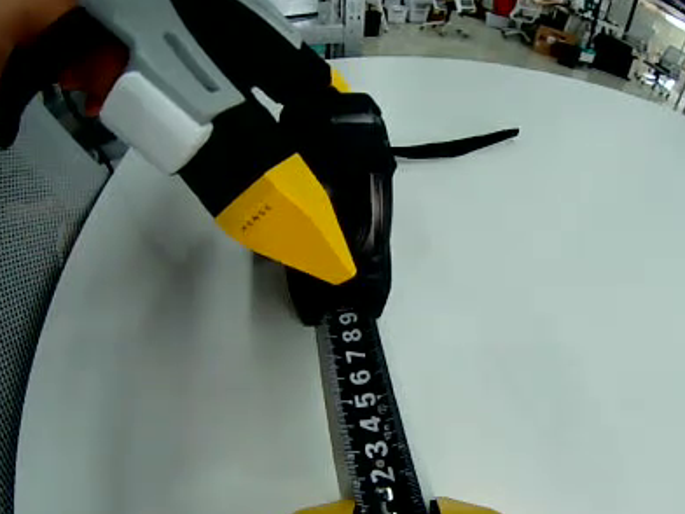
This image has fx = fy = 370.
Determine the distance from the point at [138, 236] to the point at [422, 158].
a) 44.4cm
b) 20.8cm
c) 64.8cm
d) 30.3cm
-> b) 20.8cm
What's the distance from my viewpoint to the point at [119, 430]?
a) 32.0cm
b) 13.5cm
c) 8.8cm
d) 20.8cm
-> b) 13.5cm
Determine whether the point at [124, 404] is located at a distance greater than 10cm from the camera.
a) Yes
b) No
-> a) Yes
